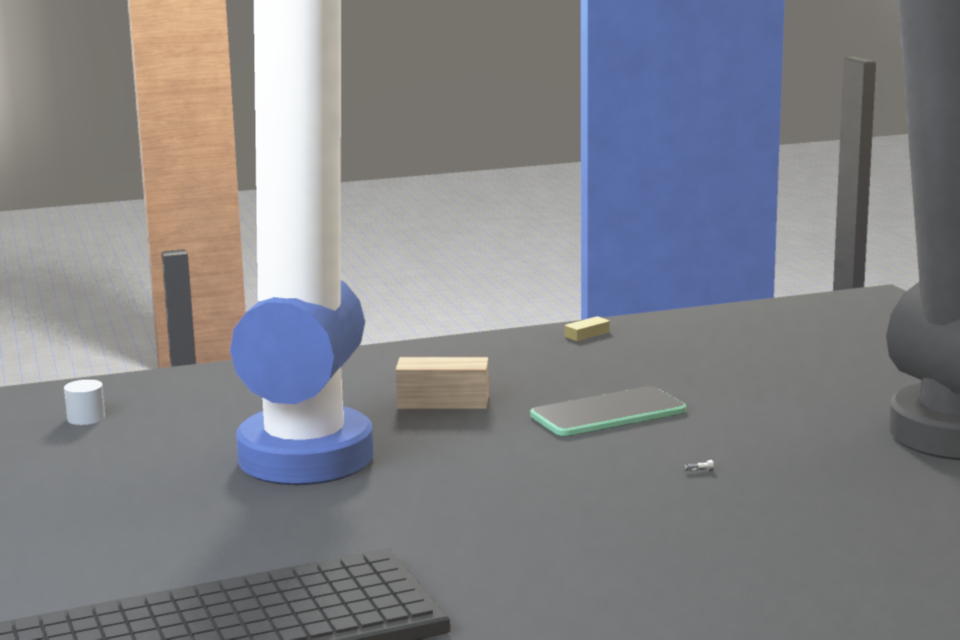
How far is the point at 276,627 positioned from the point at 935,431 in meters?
0.650

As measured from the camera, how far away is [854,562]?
4.189 feet

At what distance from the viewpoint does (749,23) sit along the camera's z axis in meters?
2.948

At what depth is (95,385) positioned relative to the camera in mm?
1611

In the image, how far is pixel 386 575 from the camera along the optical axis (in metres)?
1.233

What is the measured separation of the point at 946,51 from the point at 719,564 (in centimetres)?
47.2

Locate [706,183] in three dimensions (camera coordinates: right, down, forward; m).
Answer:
(0.420, -0.253, 3.012)

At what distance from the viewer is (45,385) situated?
1718 mm

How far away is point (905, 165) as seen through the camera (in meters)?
6.266

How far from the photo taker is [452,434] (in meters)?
1.559

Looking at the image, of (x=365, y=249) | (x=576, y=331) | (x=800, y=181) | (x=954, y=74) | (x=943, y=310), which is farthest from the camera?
(x=800, y=181)

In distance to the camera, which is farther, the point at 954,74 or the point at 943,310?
the point at 943,310

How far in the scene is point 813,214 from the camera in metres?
5.537

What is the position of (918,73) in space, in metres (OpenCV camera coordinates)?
(0.374, -0.210, 1.384)

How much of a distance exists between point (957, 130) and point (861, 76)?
104.66 inches

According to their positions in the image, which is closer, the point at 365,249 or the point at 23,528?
the point at 23,528

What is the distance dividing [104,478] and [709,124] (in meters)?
1.764
